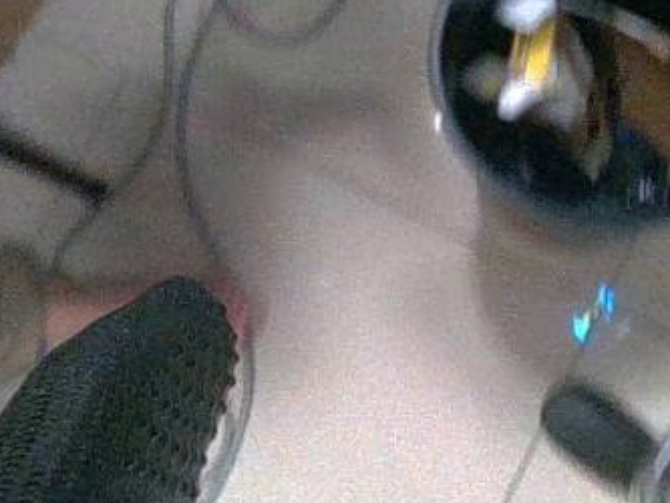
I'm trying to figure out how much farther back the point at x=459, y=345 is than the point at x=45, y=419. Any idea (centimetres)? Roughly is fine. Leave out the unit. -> 66
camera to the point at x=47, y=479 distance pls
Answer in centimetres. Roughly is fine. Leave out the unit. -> 6
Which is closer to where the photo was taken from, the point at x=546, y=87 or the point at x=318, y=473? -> point at x=546, y=87
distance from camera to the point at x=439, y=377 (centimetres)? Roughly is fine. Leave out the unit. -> 73
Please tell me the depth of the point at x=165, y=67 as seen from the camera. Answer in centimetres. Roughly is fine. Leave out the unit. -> 84
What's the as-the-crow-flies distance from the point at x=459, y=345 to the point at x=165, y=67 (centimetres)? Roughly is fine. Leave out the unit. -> 40
